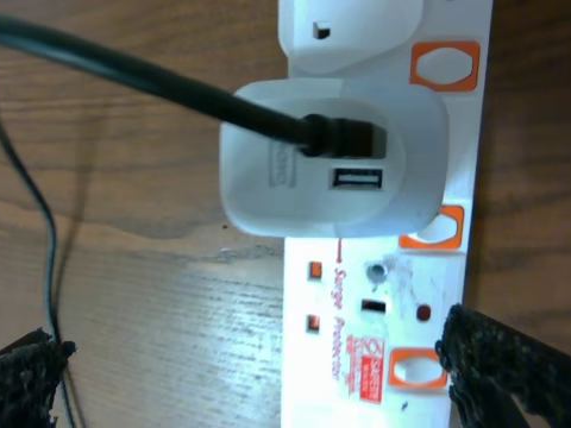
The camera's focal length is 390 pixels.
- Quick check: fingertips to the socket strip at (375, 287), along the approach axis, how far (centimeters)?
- Around 5.0cm.
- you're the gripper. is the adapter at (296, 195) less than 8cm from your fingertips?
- Yes.
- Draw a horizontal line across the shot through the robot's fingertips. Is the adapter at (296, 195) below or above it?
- Above.
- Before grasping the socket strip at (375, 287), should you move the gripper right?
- Yes.
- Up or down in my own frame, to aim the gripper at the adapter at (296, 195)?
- Up.
